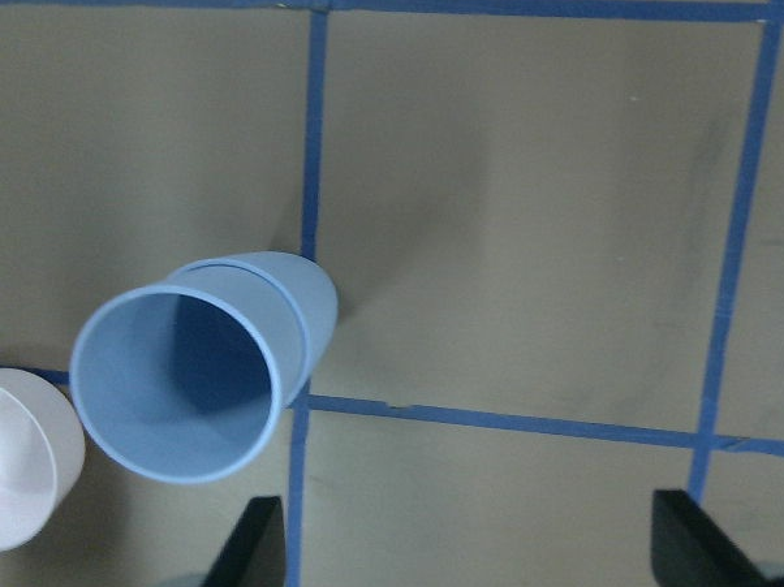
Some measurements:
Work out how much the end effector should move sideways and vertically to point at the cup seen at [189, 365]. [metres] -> 0.123 to the left; 0.006 up
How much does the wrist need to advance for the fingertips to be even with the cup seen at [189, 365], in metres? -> 0.133
